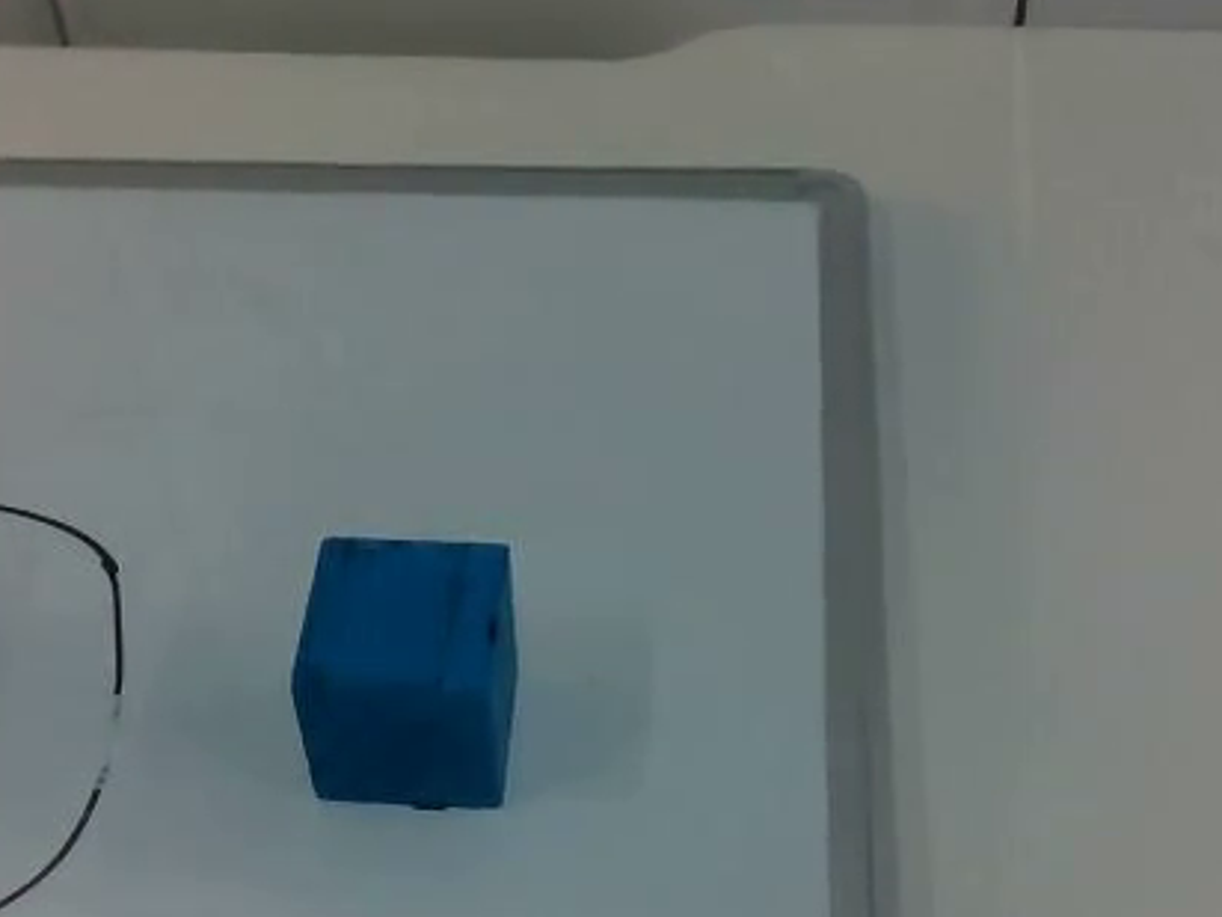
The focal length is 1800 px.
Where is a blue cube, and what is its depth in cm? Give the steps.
Pixel: (407, 675)
Endpoints: (398, 805), (409, 541)
Apparent size = √((409 − 398)² + (805 − 541)²) = 264 px
True size ≈ 6.8 cm
Depth = focal length × true size ÷ apparent size = 1800 × 6.8 ÷ 264 = 46.4 cm
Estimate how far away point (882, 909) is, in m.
0.45
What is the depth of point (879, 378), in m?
0.58
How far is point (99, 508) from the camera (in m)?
0.55
